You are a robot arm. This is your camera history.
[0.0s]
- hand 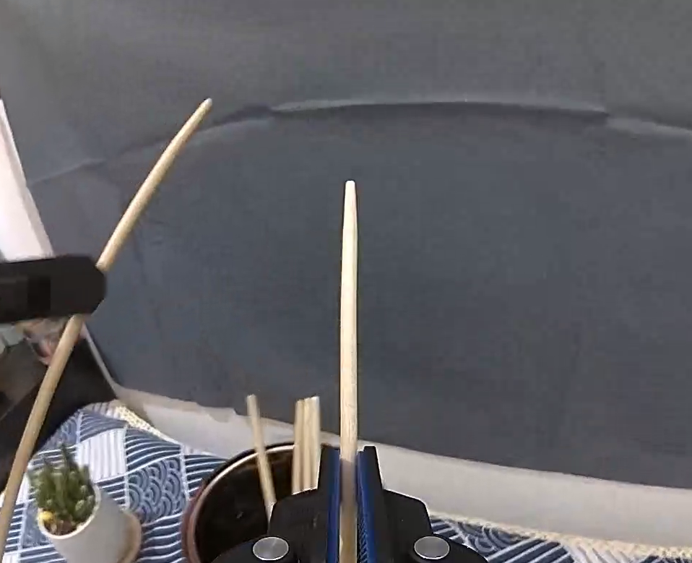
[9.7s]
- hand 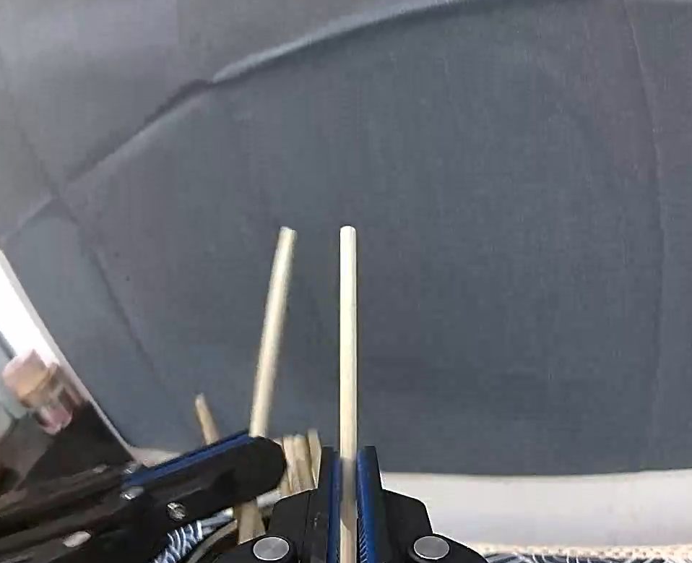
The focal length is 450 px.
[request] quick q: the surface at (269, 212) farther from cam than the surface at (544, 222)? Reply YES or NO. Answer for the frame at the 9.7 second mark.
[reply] YES
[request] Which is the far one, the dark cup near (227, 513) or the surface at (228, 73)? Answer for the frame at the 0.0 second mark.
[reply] The surface at (228, 73) is the more distant one.
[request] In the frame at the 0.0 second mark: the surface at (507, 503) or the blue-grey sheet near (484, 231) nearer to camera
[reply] Going with the blue-grey sheet near (484, 231).
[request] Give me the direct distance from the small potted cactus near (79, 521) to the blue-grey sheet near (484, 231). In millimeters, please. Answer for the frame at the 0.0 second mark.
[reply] Close to 390 millimetres.
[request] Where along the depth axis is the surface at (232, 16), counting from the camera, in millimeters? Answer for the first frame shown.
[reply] That's 263 millimetres.
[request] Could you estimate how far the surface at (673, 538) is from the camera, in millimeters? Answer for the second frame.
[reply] Roughly 208 millimetres.
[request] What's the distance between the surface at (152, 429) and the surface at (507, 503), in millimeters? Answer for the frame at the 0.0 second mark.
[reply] 437 millimetres
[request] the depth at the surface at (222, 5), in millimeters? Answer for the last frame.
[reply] Close to 199 millimetres.
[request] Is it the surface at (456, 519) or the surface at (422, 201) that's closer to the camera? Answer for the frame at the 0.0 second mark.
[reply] The surface at (422, 201), I think.
